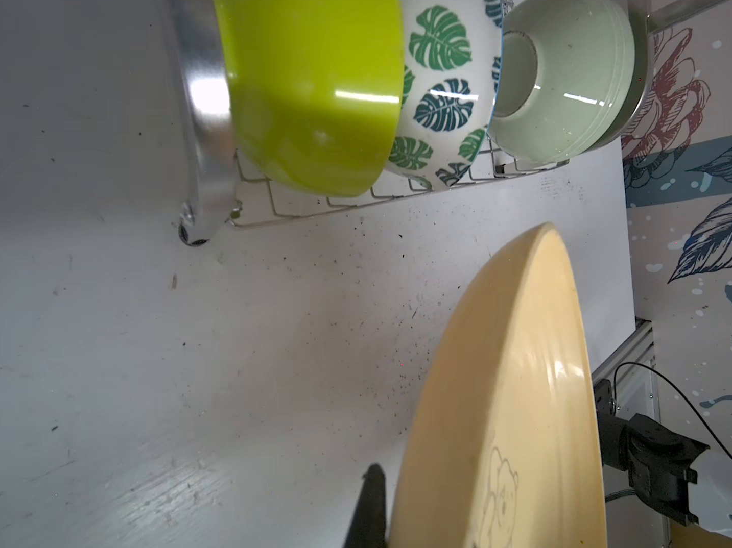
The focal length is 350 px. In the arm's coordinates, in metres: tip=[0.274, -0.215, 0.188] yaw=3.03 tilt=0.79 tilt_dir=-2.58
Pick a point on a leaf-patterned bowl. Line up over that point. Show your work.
Leaf-patterned bowl: pixel (442, 80)
Where the gripper would land: (238, 363)
Gap right in the picture ≈ 0.049 m
Gap up in the picture ≈ 0.133 m
Picture right, in the arm's axes = (cos(yaw), sin(yaw)) = (cos(3.03), sin(3.03)) = (-0.994, 0.111)
Picture up, in the arm's axes = (-sin(yaw), cos(yaw)) = (-0.111, -0.994)
Move = gap right * picture right + gap up * picture up = 0.049 * (-0.994, 0.111) + 0.133 * (-0.111, -0.994) = (-0.063, -0.127) m
New position = tip + move = (0.274, -0.215) + (-0.063, -0.127) = (0.211, -0.342) m
Distance to move = sqrt((-0.063)^2 + (-0.127)^2) = 0.142 m
Lined up to begin with (within 0.02 m)? 0.142 >= 0.02, so no
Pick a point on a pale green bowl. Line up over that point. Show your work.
Pale green bowl: pixel (560, 74)
Where the gripper would land: (238, 363)
Gap right in the picture ≈ 0.162 m
Gap up in the picture ≈ 0.177 m
Picture right, in the arm's axes = (cos(yaw), sin(yaw)) = (cos(3.03), sin(3.03)) = (-0.994, 0.111)
Picture up, in the arm's axes = (-sin(yaw), cos(yaw)) = (-0.111, -0.994)
Move = gap right * picture right + gap up * picture up = 0.162 * (-0.994, 0.111) + 0.177 * (-0.111, -0.994) = (-0.181, -0.158) m
New position = tip + move = (0.274, -0.215) + (-0.181, -0.158) = (0.093, -0.373) m
Distance to move = sqrt((-0.181)^2 + (-0.158)^2) = 0.240 m
Lined up to begin with (within 0.02 m)? 0.240 >= 0.02, so no
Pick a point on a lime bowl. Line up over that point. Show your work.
Lime bowl: pixel (309, 91)
Where the gripper would land: (238, 363)
Gap right in the picture ≈ -0.007 m (as if seen from straight overhead; perspective puts the point's pixel right of the landing spot)
Gap up in the picture ≈ 0.115 m
Picture right, in the arm's axes = (cos(yaw), sin(yaw)) = (cos(3.03), sin(3.03)) = (-0.994, 0.111)
Picture up, in the arm's axes = (-sin(yaw), cos(yaw)) = (-0.111, -0.994)
Move = gap right * picture right + gap up * picture up = -0.007 * (-0.994, 0.111) + 0.115 * (-0.111, -0.994) = (-0.006, -0.115) m
New position = tip + move = (0.274, -0.215) + (-0.006, -0.115) = (0.268, -0.330) m
Distance to move = sqrt((-0.006)^2 + (-0.115)^2) = 0.115 m
Lined up to begin with (within 0.02 m)? 0.115 >= 0.02, so no
